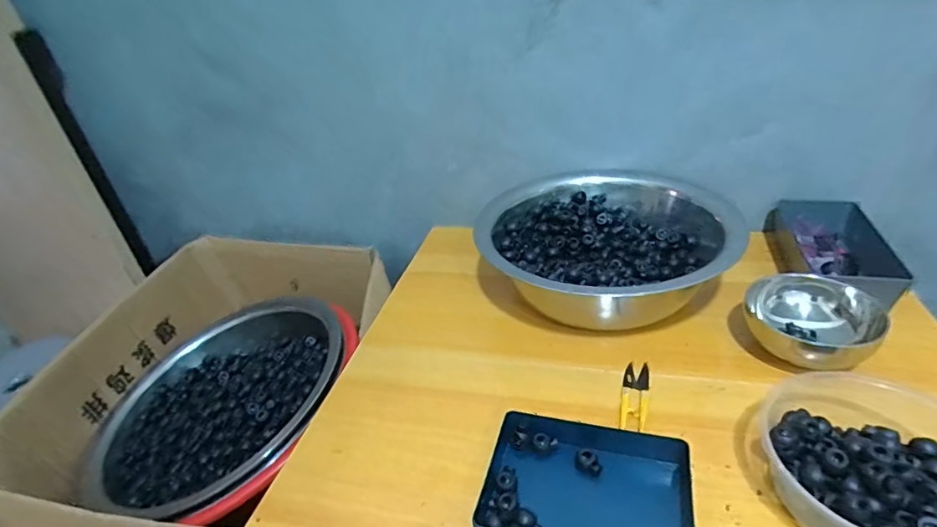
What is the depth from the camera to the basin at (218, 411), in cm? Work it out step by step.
Opposite edges: (308, 296), (131, 517)
True size across the line of sight ≈ 36.5 cm
Apparent size = sqrt((308 - 131)^2 + (517 - 296)^2) = 283 px
Focal length ≈ 490 px
Distance = focal length * true size / apparent size = 490 * 36.5 / 283 = 63.2 cm
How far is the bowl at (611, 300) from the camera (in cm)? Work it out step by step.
Opposite edges: (473, 240), (748, 240)
True size across the line of sight ≈ 35.2 cm
Apparent size = 748 - 473 = 275 px
Distance = focal length * true size / apparent size = 490 * 35.2 / 275 = 62.7 cm
